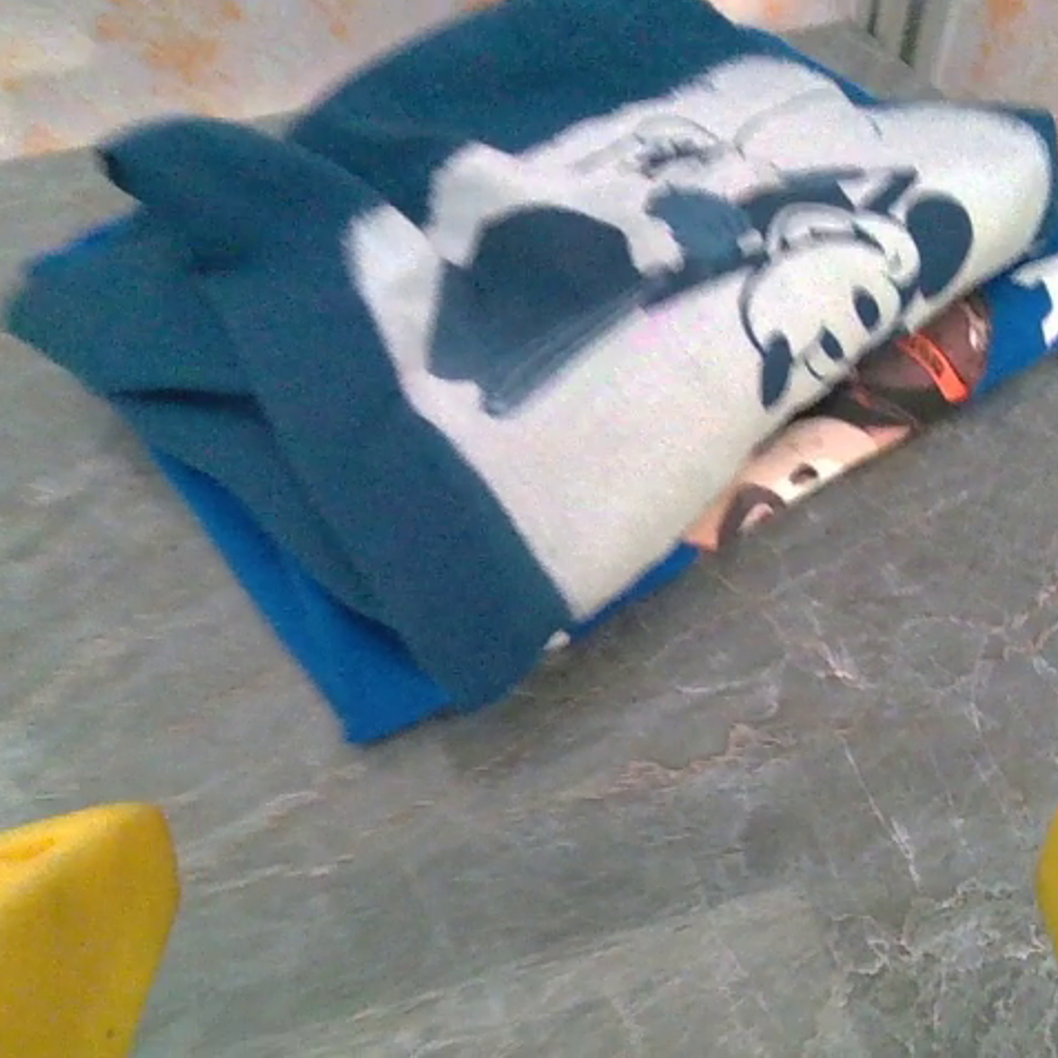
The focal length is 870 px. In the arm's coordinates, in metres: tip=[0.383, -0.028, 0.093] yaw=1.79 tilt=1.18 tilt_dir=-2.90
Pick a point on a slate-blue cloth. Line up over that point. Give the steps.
Slate-blue cloth: pixel (533, 176)
Spot straight below the gripper: (635, 1012)
Error right in the image ≈ -0.020 m
Error up in the image ≈ 0.189 m
Image right, in the arm's axes = (cos(yaw), sin(yaw)) = (cos(1.79), sin(1.79)) = (-0.217, 0.976)
Image up, in the arm's axes = (-sin(yaw), cos(yaw)) = (-0.976, -0.217)
Move = error right × image right + error up × image up = -0.020 × (-0.217, 0.976) + 0.189 × (-0.976, -0.217) = (-0.180, -0.061) m
Goal = tip + move = (0.383, -0.028) + (-0.180, -0.061) = (0.203, -0.089) m
Length of the move = √((-0.180)² + (-0.061)²) = 0.190 m
Already lined up (within 0.02 m)? 0.190 ≥ 0.02, so no
